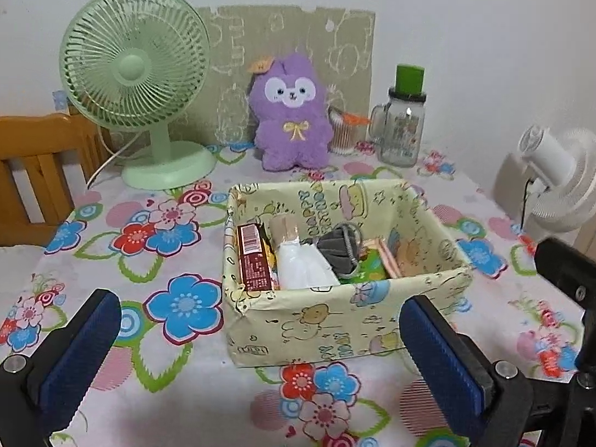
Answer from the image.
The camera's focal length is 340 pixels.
To get the yellow patterned fabric box at pixel (341, 321) to the purple plush toy at pixel (286, 98), which way does it have to go in the frame: down or up? -> up
Direction check: does moving the green fan at pixel (133, 56) to the purple plush toy at pixel (286, 98) mean going left or right in the image? -> right
Left or right: which way does the yellow patterned fabric box at pixel (341, 321) travel to reach the green fan at pixel (133, 56) in this shot? -> left
Fingers open to 300 millimeters. Is the purple plush toy at pixel (286, 98) narrow enough for them? Answer yes or no. -> yes
